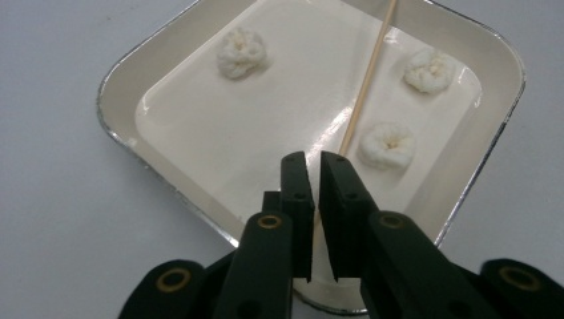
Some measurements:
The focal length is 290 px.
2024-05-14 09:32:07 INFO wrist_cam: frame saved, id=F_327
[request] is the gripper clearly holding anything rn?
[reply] Not clearly; the thin stick runs behind the jaws, but I can't tell if they're gripping it.
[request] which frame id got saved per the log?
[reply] F_327
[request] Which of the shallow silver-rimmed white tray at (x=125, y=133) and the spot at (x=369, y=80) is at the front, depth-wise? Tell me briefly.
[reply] The shallow silver-rimmed white tray is nearer.
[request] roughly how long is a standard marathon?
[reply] about 42.2 km
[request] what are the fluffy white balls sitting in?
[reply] a shallow tray
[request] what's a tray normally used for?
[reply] It's used to hold or carry small items together.
